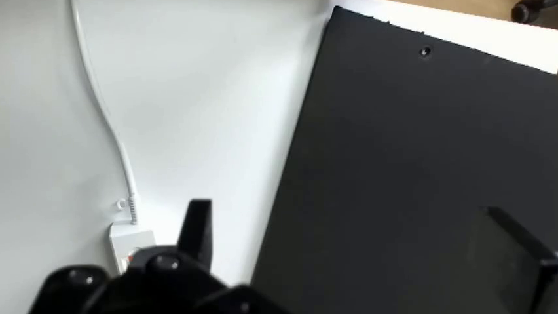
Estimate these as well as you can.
Please tell me the depth of the point at (56,187) as seen from the camera. Use a full sentence.
The distance between the lens and the point at (56,187) is 49.8 centimeters.

How far into the scene is the point at (241,103), counting from the camera? Use a full sentence.
Relative to the camera, the point at (241,103) sits at a depth of 51.8 centimeters.

Please tell me the depth of the point at (363,113) as seen from the camera. Use a full sentence.
The point at (363,113) lies at roughly 54.8 centimeters from the camera.

Please tell me the depth of the point at (325,267) as seen from the camera. Use a full sentence.
By my estimate, the point at (325,267) is 59.2 centimeters from the camera.

Quick check: how far is the point at (56,187) from the point at (363,113)? Use a full sentence.
distance from the point at (56,187) to the point at (363,113) is roughly 34.4 centimeters

Which one is deeper in the image, the point at (239,222) or the point at (128,55)? Use a full sentence.
Of the two, the point at (128,55) and the point at (239,222), the farther is the point at (239,222).

